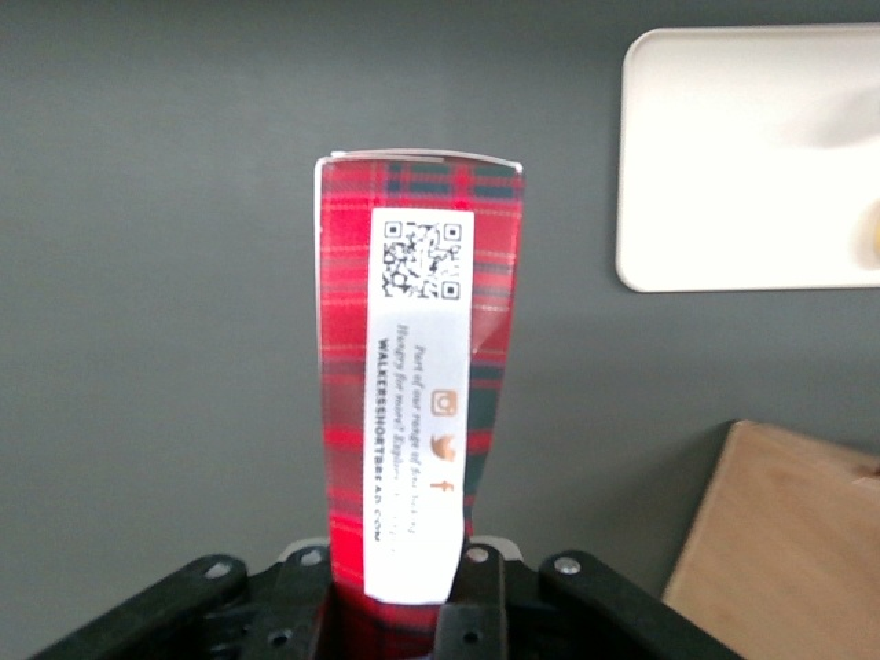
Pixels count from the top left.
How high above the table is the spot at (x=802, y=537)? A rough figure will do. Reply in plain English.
Measured up from the table, the spot at (x=802, y=537) is at 6 inches.
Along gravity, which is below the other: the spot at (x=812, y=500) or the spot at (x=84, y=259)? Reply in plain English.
The one that's lower is the spot at (x=84, y=259).
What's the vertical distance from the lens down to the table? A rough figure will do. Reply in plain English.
The lens's height over the table is 23 inches.
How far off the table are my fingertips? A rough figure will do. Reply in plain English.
The tool tip's height over the table is 17 inches.
